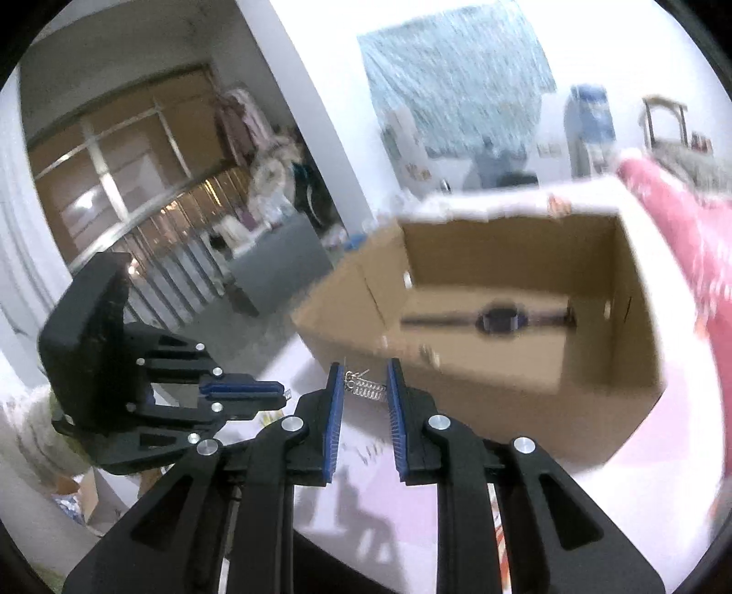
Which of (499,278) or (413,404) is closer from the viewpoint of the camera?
(413,404)

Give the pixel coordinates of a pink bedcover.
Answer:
(676,237)

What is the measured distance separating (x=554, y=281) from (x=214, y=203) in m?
2.585

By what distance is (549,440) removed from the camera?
0.509 ft

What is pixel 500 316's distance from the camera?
0.289 meters

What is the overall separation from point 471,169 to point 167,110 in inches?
106.39

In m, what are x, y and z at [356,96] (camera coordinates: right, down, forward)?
(-0.057, -1.395, 1.539)

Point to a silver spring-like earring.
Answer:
(366, 388)

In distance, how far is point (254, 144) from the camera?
1.878 metres

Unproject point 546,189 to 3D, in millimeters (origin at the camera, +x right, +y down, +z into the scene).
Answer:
(438, -272, 535)

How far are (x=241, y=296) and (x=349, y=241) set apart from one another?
2.978 ft

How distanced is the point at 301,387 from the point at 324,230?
74.18 inches

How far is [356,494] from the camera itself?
21.7 cm

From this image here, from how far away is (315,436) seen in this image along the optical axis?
0.078 meters

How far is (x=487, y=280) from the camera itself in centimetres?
34.2

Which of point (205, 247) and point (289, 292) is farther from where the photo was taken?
point (205, 247)

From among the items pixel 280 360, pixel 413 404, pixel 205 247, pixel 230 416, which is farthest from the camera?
pixel 205 247

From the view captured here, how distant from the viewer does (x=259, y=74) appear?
1.695 meters

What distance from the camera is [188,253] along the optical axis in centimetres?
206.3
